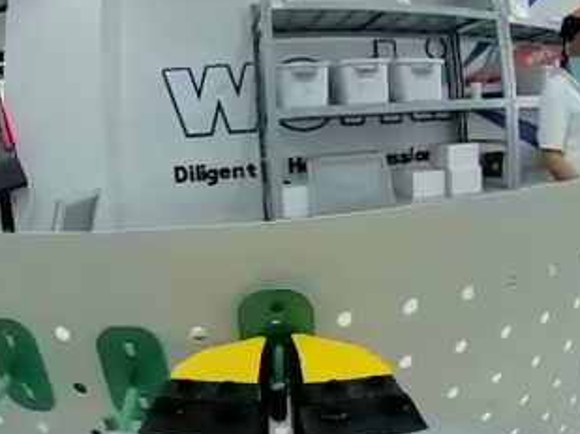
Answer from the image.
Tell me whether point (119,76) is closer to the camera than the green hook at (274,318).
No
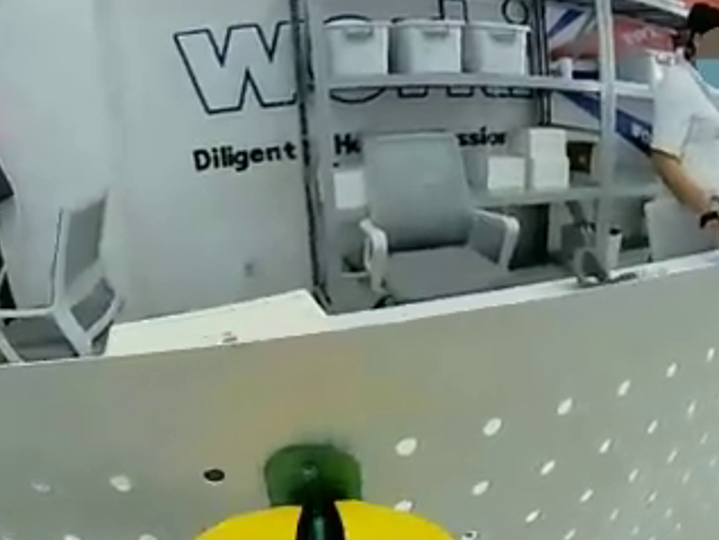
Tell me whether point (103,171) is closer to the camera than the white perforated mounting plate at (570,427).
No
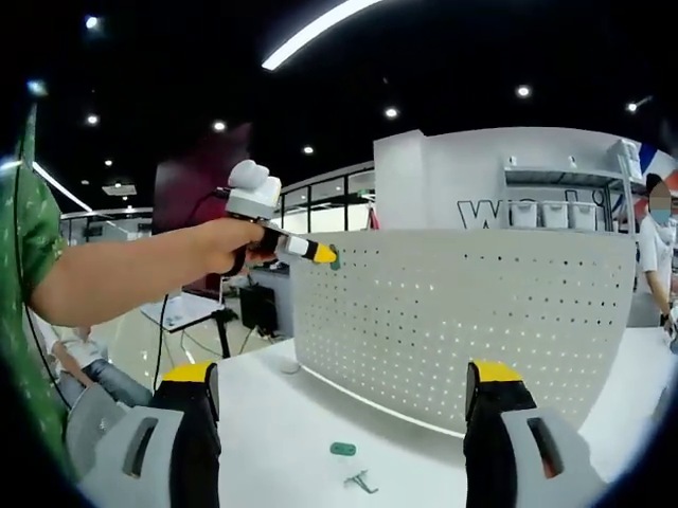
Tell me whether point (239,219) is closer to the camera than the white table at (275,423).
Yes
